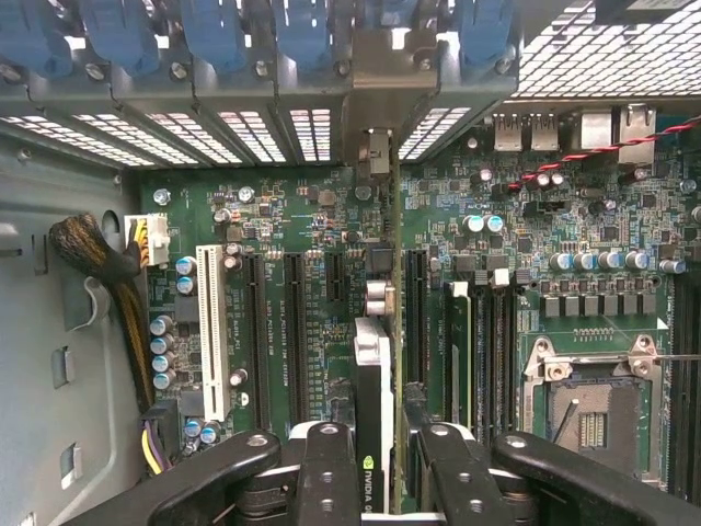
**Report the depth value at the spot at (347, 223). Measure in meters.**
0.220 m

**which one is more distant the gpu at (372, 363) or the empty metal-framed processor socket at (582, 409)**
the empty metal-framed processor socket

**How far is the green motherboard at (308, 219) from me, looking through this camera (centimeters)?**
21.9 cm

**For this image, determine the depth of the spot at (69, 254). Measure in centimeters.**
14.7 cm

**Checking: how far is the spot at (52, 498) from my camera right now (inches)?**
6.0 in

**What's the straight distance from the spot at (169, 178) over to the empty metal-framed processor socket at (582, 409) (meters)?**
0.247 m

